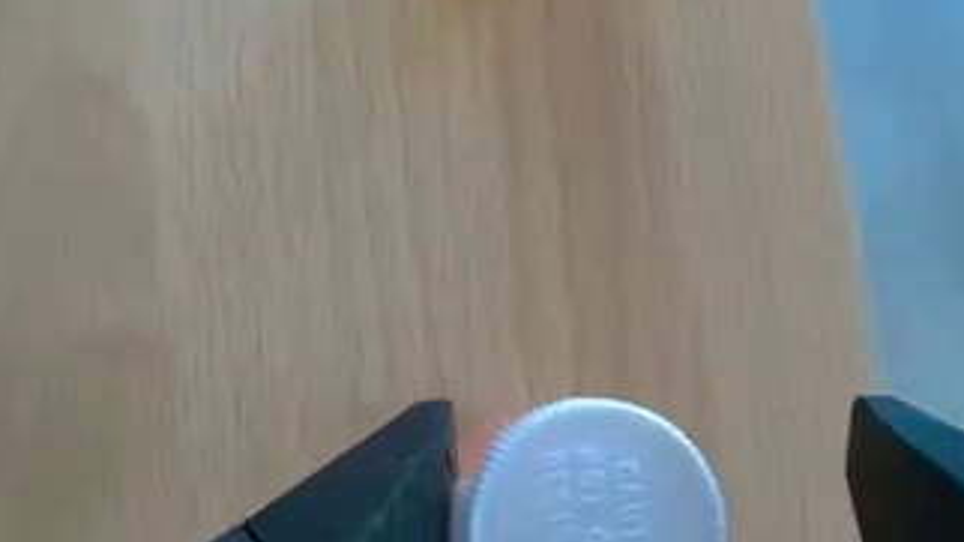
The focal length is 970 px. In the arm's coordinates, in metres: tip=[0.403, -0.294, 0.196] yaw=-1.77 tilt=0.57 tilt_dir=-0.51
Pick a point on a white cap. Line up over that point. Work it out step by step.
White cap: at (594, 525)
Where the gripper would land: (669, 437)
Error right in the image: about -0.012 m
Error up in the image: about -0.008 m
Image right, in the arm's axes = (cos(yaw), sin(yaw)) = (cos(-1.77), sin(-1.77)) = (-0.198, -0.980)
Image up, in the arm's axes = (-sin(yaw), cos(yaw)) = (0.980, -0.198)
Move = error right * image right + error up * image up = -0.012 * (-0.198, -0.980) + (-0.008) * (0.980, -0.198) = (-0.005, 0.013) m
New position = tip + move = (0.403, -0.294) + (-0.005, 0.013) = (0.398, -0.281) m
Length of the move = sqrt((-0.005)^2 + 0.013^2) = 0.014 m
Lined up to begin with (within 0.02 m)? 0.014 < 0.02, so yes
